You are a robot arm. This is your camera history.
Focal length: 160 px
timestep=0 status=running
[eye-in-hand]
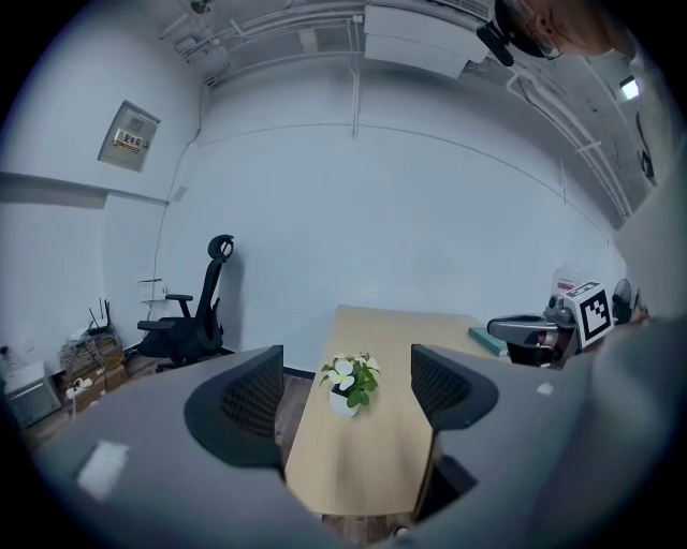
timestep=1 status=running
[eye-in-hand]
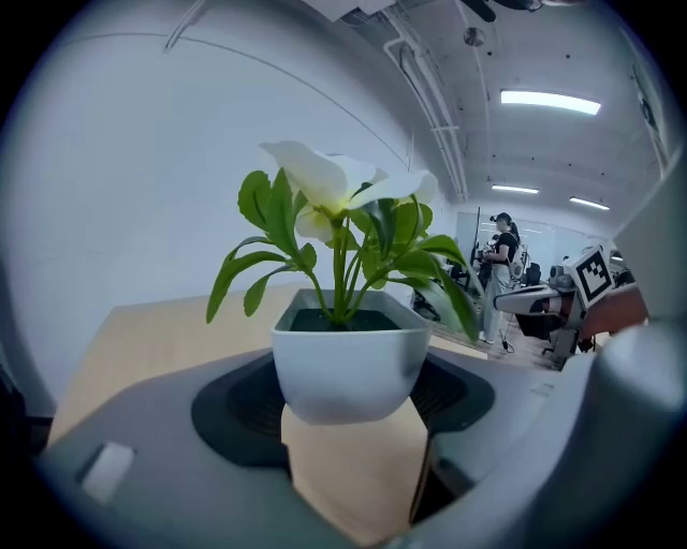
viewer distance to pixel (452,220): 176.6 inches
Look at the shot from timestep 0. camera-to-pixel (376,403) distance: 12.5 inches
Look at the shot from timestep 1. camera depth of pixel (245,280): 29.5 inches
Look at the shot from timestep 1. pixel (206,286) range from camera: 24.2 inches
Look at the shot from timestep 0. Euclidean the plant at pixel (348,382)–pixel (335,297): 33.6 inches
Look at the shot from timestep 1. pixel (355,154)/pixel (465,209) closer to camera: pixel (355,154)
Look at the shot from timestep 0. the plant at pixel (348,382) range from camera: 10.4 inches
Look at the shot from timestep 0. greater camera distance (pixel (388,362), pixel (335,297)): pixel (335,297)
